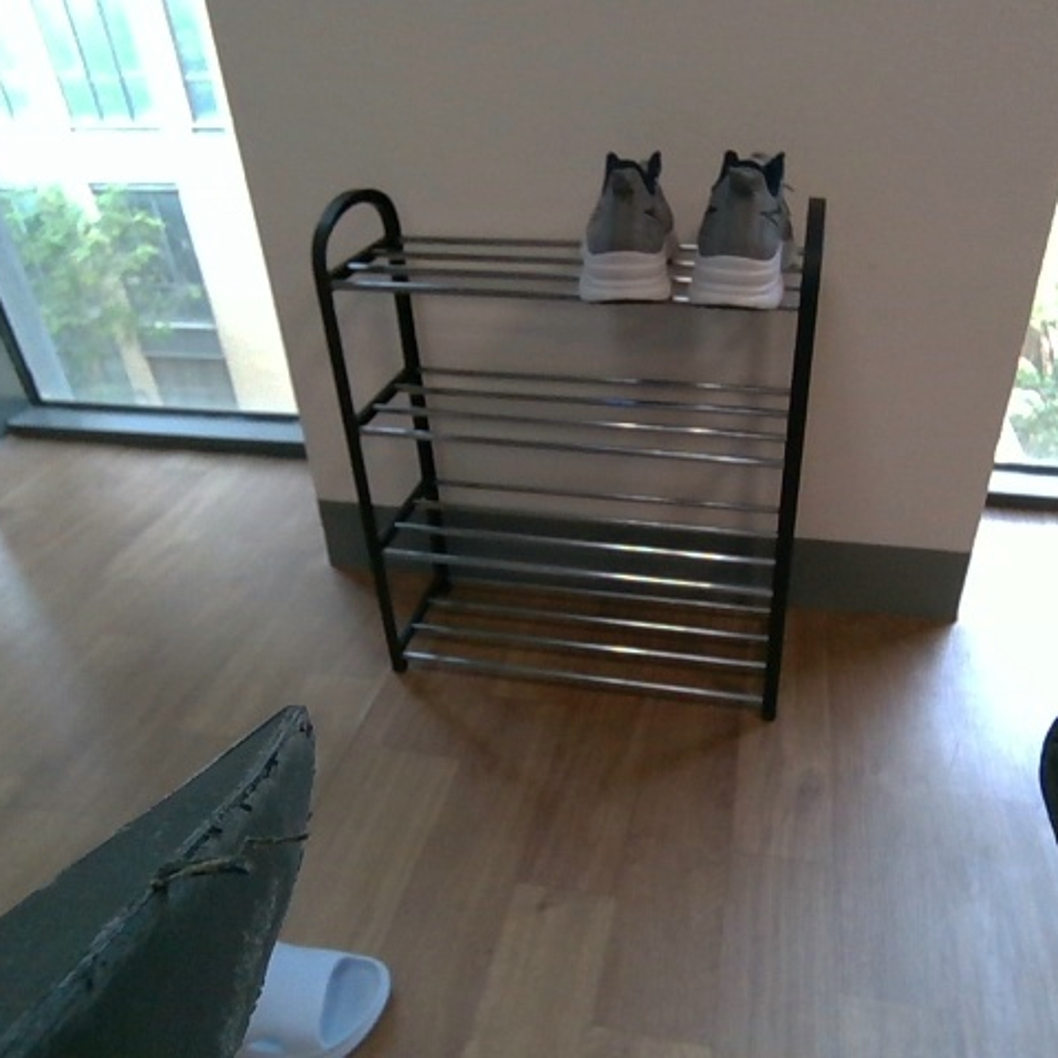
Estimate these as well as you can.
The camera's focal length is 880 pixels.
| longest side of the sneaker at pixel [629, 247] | 12.0 cm |
